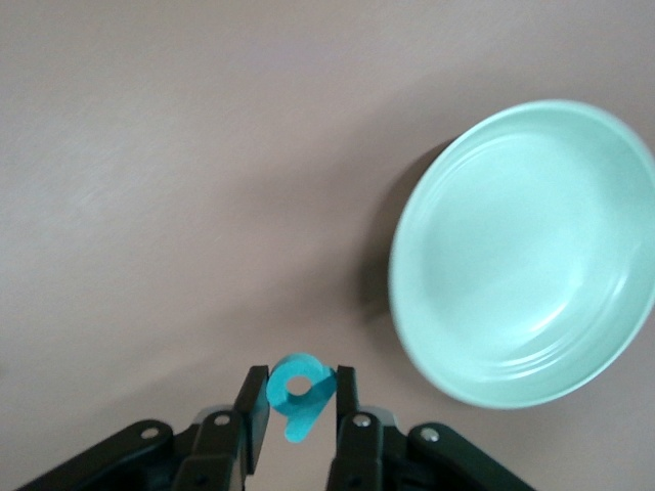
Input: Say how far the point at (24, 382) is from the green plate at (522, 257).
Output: 32.4 cm
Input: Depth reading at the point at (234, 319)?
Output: 24.9 cm
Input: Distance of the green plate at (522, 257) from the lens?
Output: 27.0 cm
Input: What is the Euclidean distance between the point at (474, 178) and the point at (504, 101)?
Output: 5.4 cm
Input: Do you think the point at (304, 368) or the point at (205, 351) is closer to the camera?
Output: The point at (304, 368)
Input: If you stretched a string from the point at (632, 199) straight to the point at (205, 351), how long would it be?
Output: 30.1 cm
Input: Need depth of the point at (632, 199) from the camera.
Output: 26.6 cm
